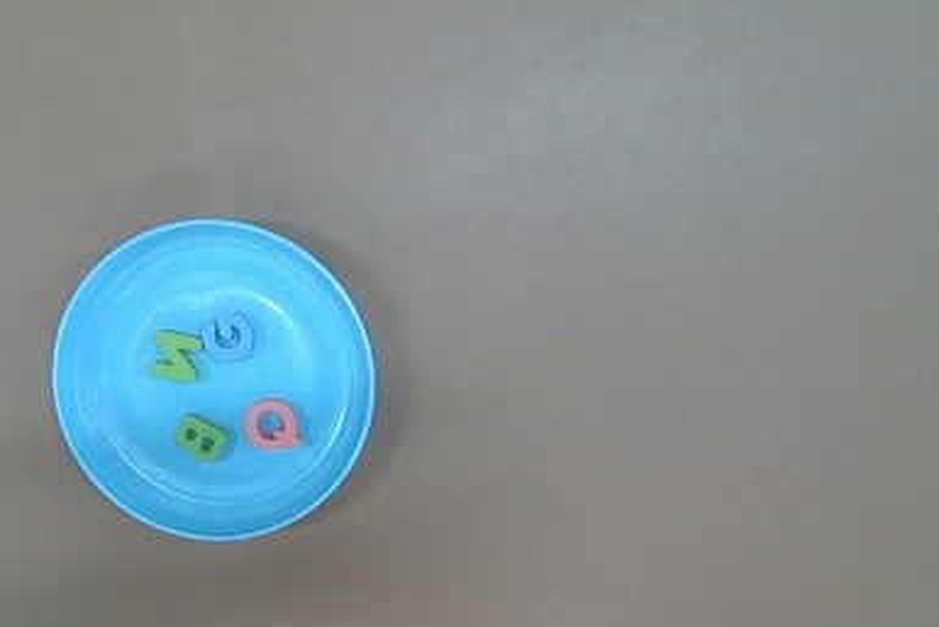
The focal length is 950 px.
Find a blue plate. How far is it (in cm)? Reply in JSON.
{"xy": [213, 359], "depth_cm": 59.6}
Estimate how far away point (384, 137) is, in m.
0.574
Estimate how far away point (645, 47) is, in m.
0.559
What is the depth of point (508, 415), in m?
0.603
